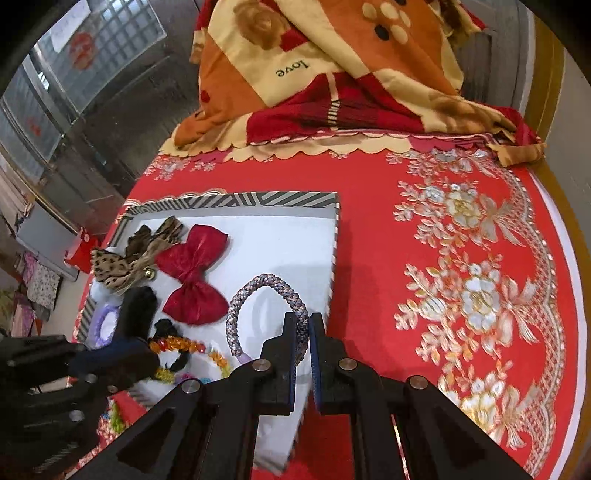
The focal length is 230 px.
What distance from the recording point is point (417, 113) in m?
0.251

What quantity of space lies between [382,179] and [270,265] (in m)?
0.161

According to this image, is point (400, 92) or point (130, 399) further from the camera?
point (400, 92)

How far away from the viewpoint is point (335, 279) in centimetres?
19.9

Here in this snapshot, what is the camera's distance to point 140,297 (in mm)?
212

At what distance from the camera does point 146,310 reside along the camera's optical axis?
212 millimetres

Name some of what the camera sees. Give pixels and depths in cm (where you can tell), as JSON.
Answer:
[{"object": "braided silver-purple bangle", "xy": [258, 286]}, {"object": "red embroidered cloth", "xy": [462, 276], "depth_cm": 17.0}]

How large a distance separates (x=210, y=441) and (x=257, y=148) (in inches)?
13.79

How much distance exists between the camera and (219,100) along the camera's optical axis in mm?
331

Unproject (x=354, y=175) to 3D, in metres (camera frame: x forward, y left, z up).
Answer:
(0.252, -0.067, 0.104)

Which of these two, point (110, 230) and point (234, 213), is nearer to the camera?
point (234, 213)

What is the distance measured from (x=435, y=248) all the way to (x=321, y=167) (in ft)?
0.550

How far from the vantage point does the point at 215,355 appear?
0.594 ft

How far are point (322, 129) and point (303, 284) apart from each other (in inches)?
9.59

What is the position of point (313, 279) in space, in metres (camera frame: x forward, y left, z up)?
(0.198, -0.013, -0.015)

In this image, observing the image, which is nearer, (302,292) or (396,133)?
(302,292)

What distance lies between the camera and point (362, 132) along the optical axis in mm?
280

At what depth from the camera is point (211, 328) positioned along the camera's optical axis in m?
0.198
